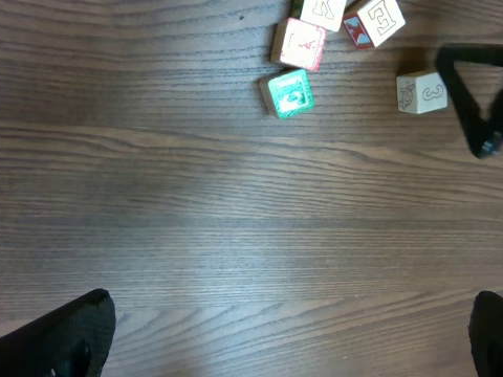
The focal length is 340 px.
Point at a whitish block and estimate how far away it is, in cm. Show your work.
Location: (422, 89)
Edges: (416, 72), (425, 112)
Apparent span = √((425 − 416)² + (112 − 72)²) = 41 px
Physical span ≈ 3.3 cm
Distance = focal length × physical span ÷ apparent span = 340 × 3.3 ÷ 41 = 27.4 cm
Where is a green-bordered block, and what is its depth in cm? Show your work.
Location: (287, 89)
Edges: (281, 74), (294, 115)
Apparent span = √((294 − 281)² + (115 − 74)²) = 43 px
Physical span ≈ 3.0 cm
Distance = focal length × physical span ÷ apparent span = 340 × 3.0 ÷ 43 = 23.7 cm
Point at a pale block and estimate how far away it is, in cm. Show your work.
Location: (301, 36)
Edges: (274, 37), (322, 49)
Apparent span = √((322 − 274)² + (49 − 37)²) = 49 px
Physical span ≈ 3.5 cm
Distance = focal length × physical span ÷ apparent span = 340 × 3.5 ÷ 49 = 24.3 cm
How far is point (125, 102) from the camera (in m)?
0.24
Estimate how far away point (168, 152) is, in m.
0.27
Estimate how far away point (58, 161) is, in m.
0.24
